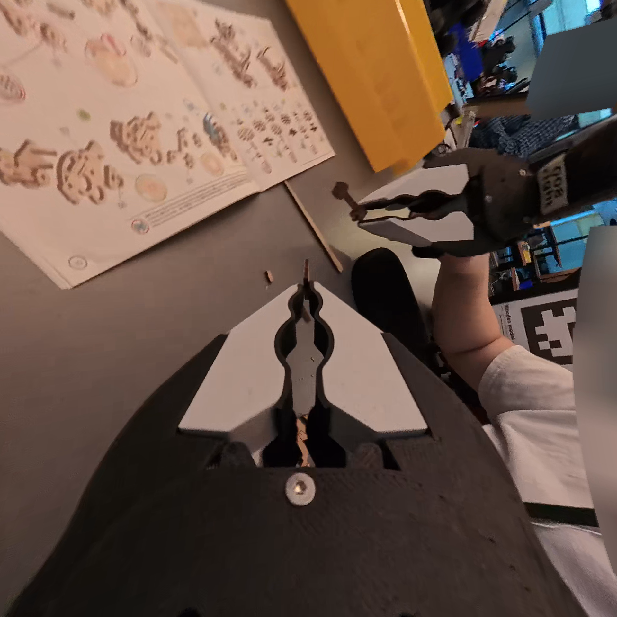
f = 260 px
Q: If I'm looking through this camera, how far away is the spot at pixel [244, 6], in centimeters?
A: 24 centimeters.
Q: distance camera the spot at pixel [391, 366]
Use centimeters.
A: 8 centimeters.
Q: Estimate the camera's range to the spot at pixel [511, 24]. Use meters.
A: 4.00 meters.
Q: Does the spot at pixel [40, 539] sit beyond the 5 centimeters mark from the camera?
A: Yes.
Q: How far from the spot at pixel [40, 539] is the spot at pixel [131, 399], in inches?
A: 2 inches.
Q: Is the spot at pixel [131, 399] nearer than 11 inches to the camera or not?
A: Yes.
